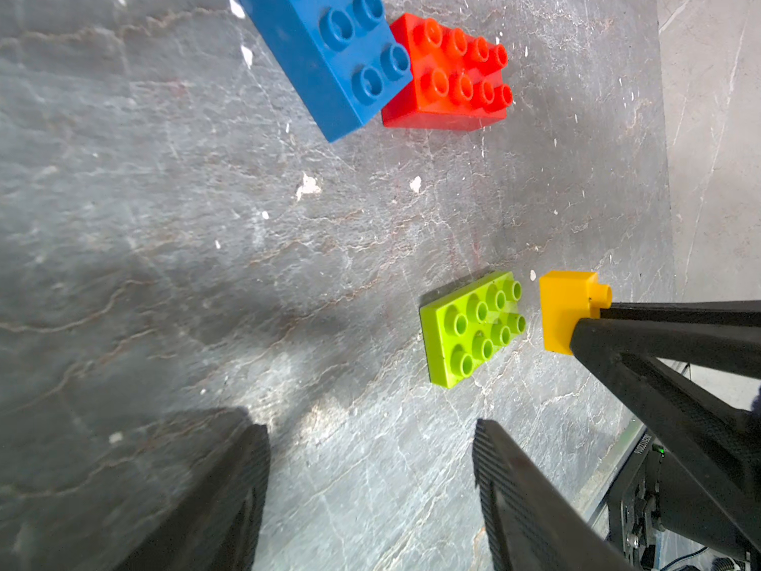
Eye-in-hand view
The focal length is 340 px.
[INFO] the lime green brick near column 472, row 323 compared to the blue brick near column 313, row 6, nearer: The blue brick.
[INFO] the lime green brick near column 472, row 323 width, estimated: 0.032 metres.
